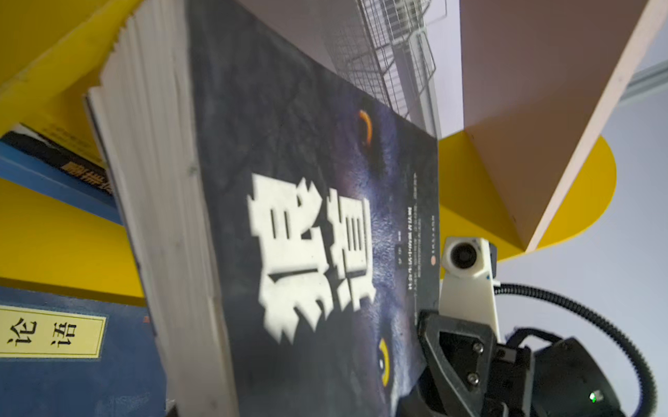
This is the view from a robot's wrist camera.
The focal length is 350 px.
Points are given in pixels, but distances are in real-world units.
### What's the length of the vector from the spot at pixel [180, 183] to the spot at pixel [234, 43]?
36 mm

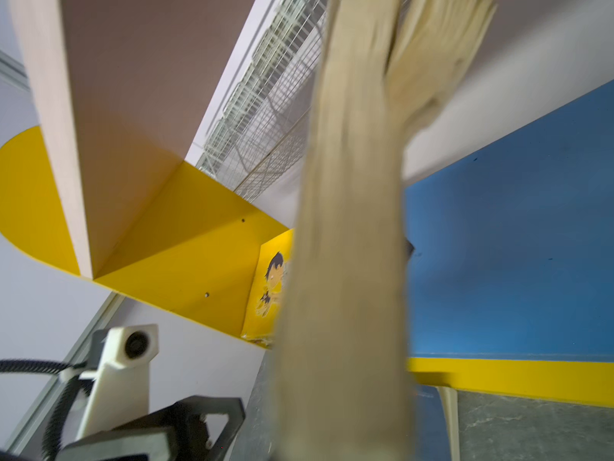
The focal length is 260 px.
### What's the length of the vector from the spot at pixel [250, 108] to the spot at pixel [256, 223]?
210 mm

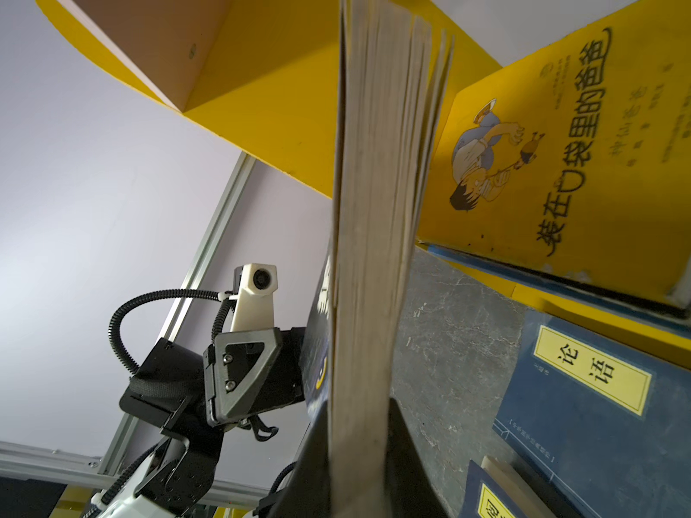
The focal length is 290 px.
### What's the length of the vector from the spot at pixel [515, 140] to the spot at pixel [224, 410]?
271 mm

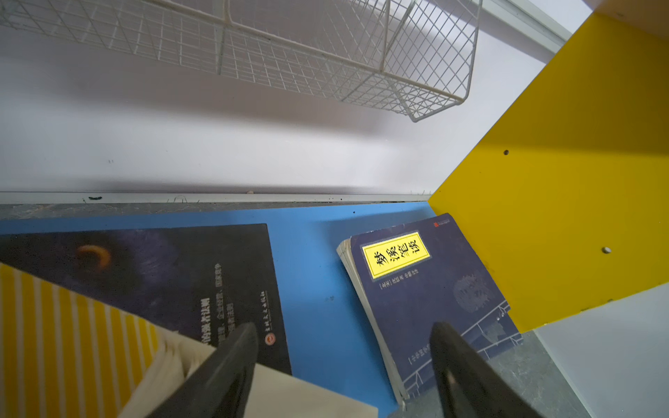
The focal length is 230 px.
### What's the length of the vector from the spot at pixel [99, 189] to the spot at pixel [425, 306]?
484 mm

